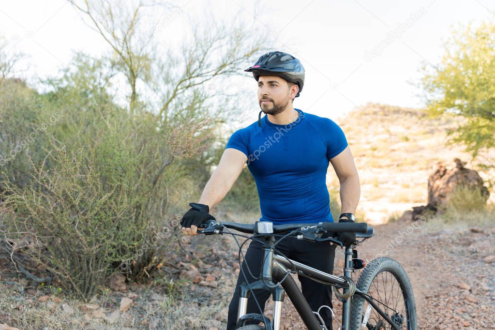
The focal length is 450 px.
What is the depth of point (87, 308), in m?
4.215
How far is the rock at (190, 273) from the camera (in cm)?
547.7
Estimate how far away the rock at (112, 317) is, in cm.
405.5
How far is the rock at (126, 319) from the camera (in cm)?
412.1
